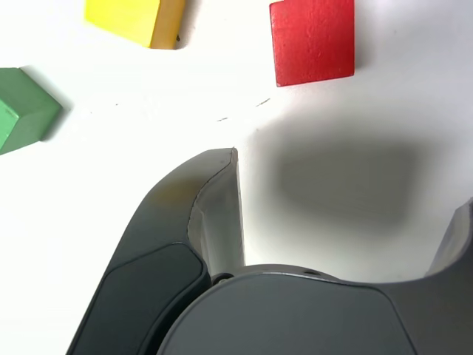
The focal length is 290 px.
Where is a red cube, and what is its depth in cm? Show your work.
Location: (312, 41)
Opposite edges: (273, 43), (354, 43)
Size in pixels = 354 - 273 = 81 px
Physical size ≈ 4.0 cm
Depth = focal length × physical size / size in pixels = 290 × 4.0 / 81 = 14.3 cm
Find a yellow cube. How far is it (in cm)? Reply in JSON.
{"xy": [134, 21], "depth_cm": 15.0}
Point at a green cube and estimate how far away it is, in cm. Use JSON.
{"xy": [24, 106], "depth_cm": 18.9}
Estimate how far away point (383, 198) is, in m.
0.211
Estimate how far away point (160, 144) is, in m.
0.219
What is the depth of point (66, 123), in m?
0.223
